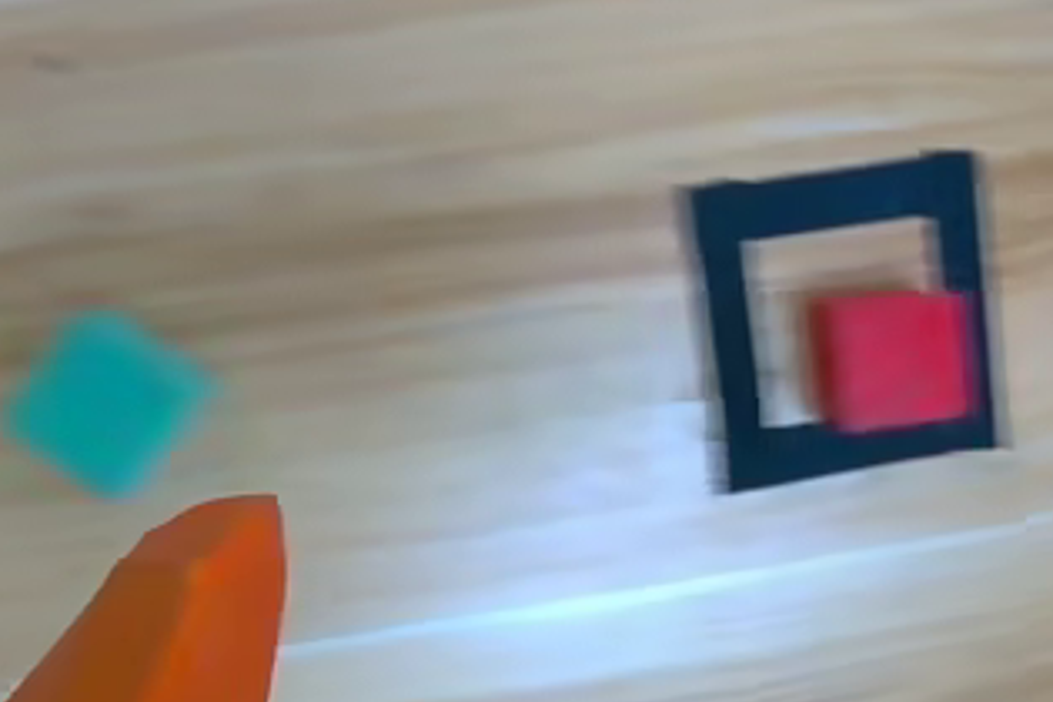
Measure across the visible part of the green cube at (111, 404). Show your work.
Physical size ≈ 4.6 cm
Opposite edges: (40, 354), (173, 449)
Size in pixels = sqrt((173 - 40)^2 + (449 - 354)^2) = 163 px
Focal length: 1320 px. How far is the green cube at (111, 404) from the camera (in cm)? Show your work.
Distance from the camera = focal length * physical size / size in pixels = 1320 * 4.6 / 163 = 37.3 cm
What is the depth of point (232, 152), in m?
0.410
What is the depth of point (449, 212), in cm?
42.0
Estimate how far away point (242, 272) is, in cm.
41.5
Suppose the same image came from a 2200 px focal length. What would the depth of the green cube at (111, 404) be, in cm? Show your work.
Distance from the camera = focal length * physical size / size in pixels = 2200 * 4.6 / 163 = 62.1 cm
